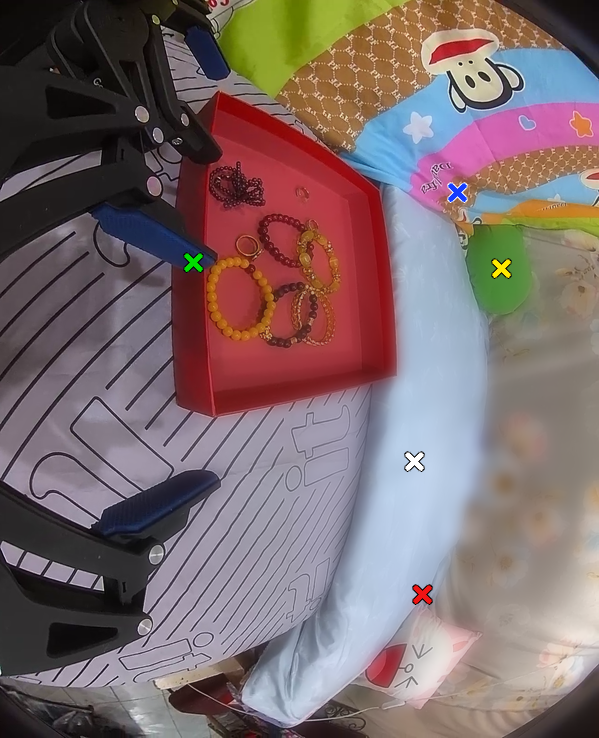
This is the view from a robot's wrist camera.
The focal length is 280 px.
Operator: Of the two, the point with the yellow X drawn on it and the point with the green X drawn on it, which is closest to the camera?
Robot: point with the green X drawn on it
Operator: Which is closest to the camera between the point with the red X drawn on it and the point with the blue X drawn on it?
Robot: point with the blue X drawn on it
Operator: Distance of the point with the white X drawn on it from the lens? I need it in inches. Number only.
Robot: 16.2
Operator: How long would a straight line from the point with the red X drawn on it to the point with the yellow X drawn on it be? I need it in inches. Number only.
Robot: 44.5
